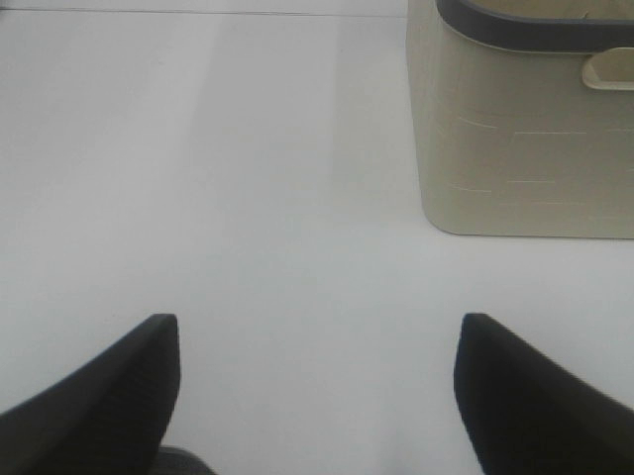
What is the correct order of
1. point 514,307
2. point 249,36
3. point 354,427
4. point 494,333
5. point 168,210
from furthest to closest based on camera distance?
point 249,36, point 168,210, point 514,307, point 354,427, point 494,333

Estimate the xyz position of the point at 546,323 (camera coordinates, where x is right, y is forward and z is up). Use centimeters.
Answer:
(18.0, 39.4, -8.1)

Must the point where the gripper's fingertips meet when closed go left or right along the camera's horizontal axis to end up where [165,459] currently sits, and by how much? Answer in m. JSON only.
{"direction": "left", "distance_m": 0.101}

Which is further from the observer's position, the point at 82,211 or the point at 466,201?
the point at 82,211

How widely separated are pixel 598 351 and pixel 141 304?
360mm

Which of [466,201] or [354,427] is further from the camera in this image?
[466,201]

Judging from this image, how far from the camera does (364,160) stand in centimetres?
51.1

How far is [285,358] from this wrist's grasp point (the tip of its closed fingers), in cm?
26.9

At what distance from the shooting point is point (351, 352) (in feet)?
1.246

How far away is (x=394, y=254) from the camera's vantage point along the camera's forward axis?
437 millimetres

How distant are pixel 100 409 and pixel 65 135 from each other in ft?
1.740

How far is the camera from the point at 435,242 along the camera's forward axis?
1.457ft

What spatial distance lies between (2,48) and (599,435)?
0.769 metres

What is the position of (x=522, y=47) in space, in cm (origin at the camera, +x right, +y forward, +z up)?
(11.6, 28.4, 9.8)

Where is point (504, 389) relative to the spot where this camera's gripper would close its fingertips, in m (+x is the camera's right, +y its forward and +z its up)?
(0.035, -0.025, -0.001)

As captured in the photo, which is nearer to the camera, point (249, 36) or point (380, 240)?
point (380, 240)

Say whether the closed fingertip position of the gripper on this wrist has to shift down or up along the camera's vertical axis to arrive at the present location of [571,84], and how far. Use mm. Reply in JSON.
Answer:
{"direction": "up", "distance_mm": 114}

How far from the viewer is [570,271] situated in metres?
0.424

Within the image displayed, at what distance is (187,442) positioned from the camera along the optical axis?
0.342 metres

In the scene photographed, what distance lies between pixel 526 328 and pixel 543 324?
0.047ft

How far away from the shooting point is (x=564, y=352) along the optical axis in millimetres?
378

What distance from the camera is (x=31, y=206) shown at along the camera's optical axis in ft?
1.561

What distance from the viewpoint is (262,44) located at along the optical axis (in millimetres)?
647

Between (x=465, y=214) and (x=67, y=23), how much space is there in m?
0.596

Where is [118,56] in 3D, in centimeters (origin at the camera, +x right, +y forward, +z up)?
(-25.1, 63.1, 20.6)

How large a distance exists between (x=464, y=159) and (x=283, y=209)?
177 millimetres

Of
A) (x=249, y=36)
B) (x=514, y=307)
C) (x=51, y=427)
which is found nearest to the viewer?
(x=51, y=427)
